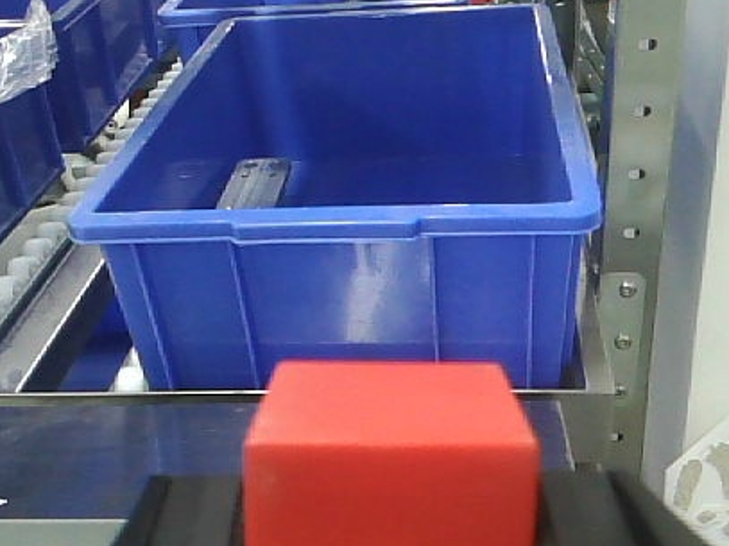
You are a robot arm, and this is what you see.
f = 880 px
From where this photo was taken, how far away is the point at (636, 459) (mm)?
approximately 825 mm
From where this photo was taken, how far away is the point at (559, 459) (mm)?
approximately 545 mm
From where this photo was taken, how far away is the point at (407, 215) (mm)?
approximately 563 mm
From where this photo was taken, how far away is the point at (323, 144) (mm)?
approximately 994 mm
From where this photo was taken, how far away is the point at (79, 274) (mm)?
approximately 831 mm
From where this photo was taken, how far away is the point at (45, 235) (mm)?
approximately 944 mm
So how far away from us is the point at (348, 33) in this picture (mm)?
approximately 936 mm
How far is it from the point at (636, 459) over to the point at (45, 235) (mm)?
approximately 639 mm
